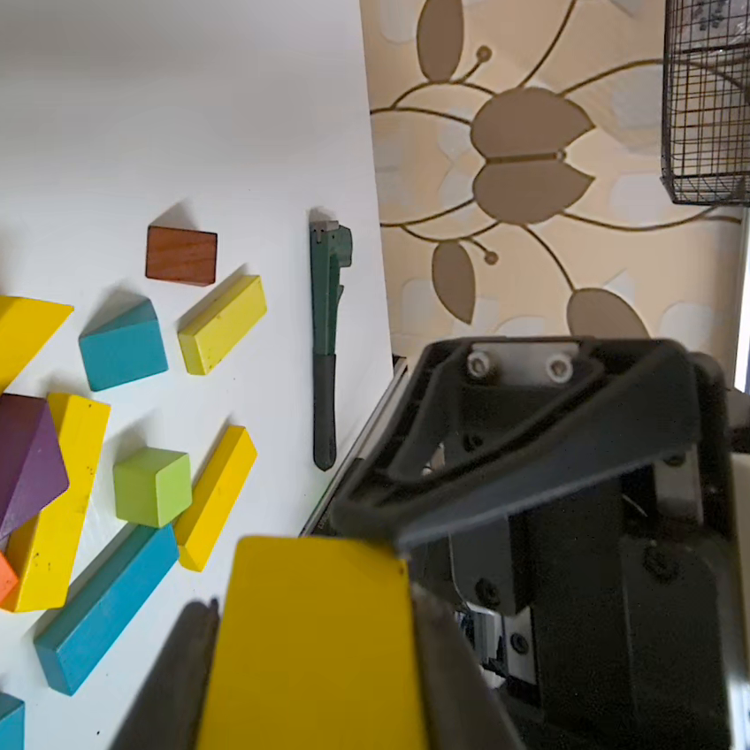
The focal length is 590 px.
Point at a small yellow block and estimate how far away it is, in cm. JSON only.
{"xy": [313, 733], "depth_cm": 7.0}
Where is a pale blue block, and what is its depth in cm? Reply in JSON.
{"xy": [89, 623], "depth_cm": 29.6}
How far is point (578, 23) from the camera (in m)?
0.651
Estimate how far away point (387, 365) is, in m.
0.765
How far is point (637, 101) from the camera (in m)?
0.653
